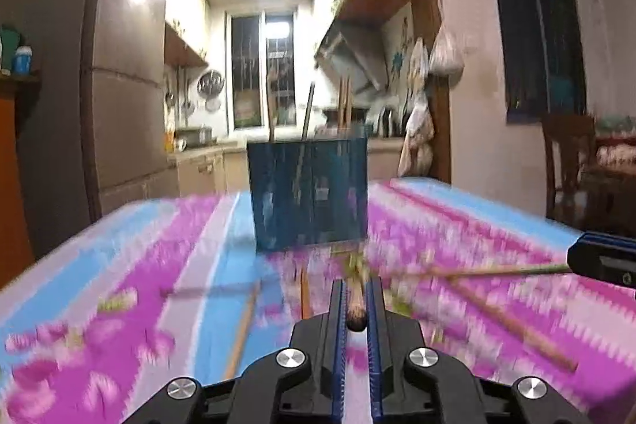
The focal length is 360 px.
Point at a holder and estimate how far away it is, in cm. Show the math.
Position in the image: (306, 195)
Edge pixels: (251, 199), (367, 185)
Span in pixels = sqrt((367 - 251)**2 + (199 - 185)**2) = 117 px
Actual span ~ 14.3 cm
Distance from the camera = focal length * actual span / span in pixels = 360 * 14.3 / 117 = 44.0 cm
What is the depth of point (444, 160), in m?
1.722
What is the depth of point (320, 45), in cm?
294.9
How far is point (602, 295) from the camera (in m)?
0.259
